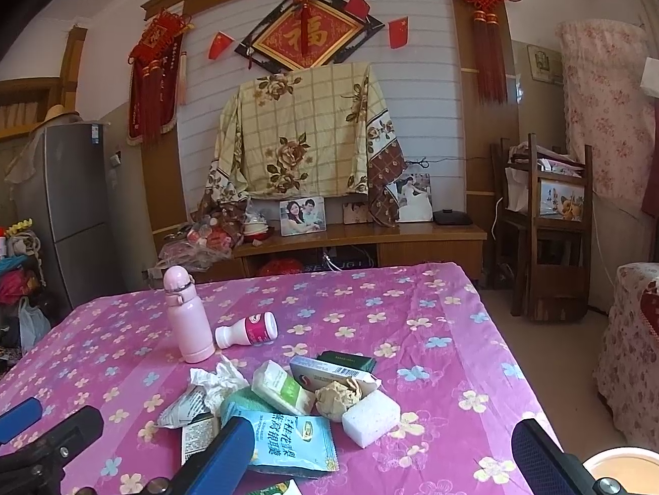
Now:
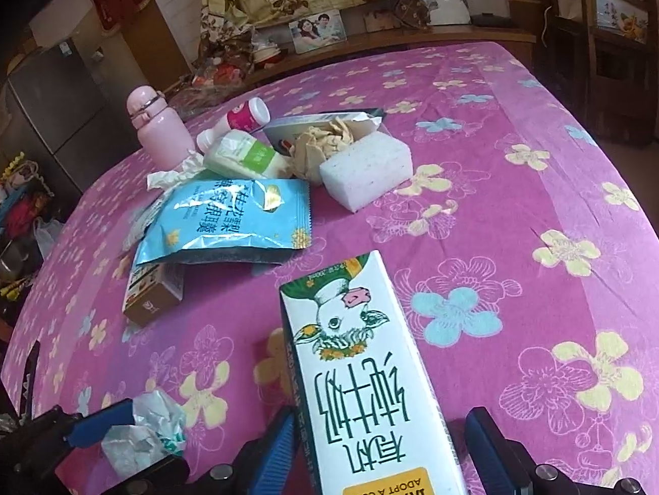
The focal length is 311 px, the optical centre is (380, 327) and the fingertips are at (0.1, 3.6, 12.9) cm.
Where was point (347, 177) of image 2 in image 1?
[363, 428]
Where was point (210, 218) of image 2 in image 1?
[272, 443]
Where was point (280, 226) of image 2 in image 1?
[317, 453]
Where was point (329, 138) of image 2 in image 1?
[347, 393]
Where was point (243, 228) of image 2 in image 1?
[297, 454]
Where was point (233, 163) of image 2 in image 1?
[274, 394]
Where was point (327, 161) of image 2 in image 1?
[347, 413]
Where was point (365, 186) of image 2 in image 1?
[372, 433]
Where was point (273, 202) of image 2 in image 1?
[308, 434]
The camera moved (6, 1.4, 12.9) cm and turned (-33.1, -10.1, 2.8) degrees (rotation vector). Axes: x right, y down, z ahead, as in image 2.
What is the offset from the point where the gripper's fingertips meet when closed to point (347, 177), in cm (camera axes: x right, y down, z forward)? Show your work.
In image 1: (363, 428)
Lens distortion: noticeable, but triangulation still works here
Without the rotation = (363, 428) rotated by (33.1, 10.1, -2.8) degrees = (420, 242)
Shift in x = 420 − 347 = 73 px
Pixels from centre = 420 − 380 = 40 px
Depth = (focal length × move right − pixels from centre × move ahead) ÷ shift = (311 × 6 − 40 × 12.9) ÷ 73 = (1866 − 516) ÷ 73 = 1350 ÷ 73 = 18.5 cm
Right of the camera ≈ -2.2 cm
Down from the camera ≈ -9.8 cm
Offset = (right, down, depth) − fingertips = (-2.2, -9.8, 18.5) − (0.1, 3.6, 12.9) = (-2.3, -13.4, 5.6) cm
If I closed now, would that point be between the fingertips? no
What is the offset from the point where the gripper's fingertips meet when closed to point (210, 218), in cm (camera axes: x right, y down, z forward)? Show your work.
In image 1: (272, 443)
Lens distortion: too large to triangulate
Estimated depth ≈ 16.8 cm
Right of the camera ≈ -10.9 cm
Down from the camera ≈ -7.0 cm
Offset = (right, down, depth) − fingertips = (-10.9, -7.0, 16.8) − (0.1, 3.6, 12.9) = (-11.0, -10.6, 3.9) cm
If I closed now, would that point be between the fingertips? no
